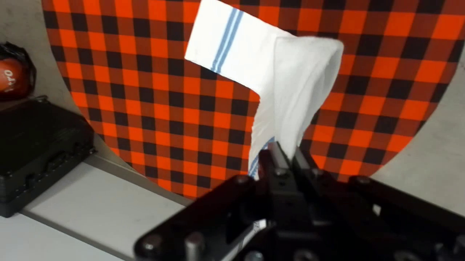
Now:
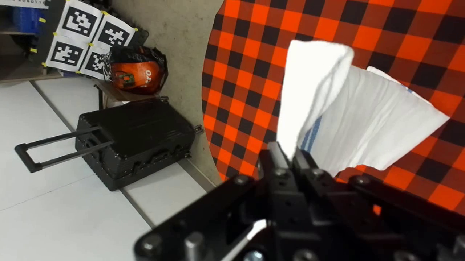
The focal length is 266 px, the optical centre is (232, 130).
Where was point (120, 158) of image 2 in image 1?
[3, 177]
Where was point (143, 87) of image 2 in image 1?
[9, 91]
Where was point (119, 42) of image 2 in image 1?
out of view
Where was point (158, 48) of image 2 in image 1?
[11, 41]
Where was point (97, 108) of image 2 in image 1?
out of view
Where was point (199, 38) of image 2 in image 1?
hidden
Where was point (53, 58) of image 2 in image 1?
out of view
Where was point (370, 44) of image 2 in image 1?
out of view
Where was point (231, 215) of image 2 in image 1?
on the gripper
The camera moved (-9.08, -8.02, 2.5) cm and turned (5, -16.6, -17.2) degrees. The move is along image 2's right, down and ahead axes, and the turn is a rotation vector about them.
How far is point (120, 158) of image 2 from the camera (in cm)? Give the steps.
In image 1: (3, 177)
Lens distortion: small
Without the rotation = (3, 177) rotated by (-5, 16.6, 17.2) degrees = (105, 142)
Disparity in y = 142 − 158 = -16 px
Pixels from centre = 142 − 130 = 12 px
Depth = (focal length × move down − pixels from centre × move ahead) / disparity = (266 × (-8.02) − 12 × 2.5) / (-16) = (-2133.32 − 30) / (-16) = -2163.32 / (-16) = 135.2 cm
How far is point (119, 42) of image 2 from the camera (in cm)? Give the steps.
In image 1: out of view, so can't triangulate
Depth ≈ 193.0 cm
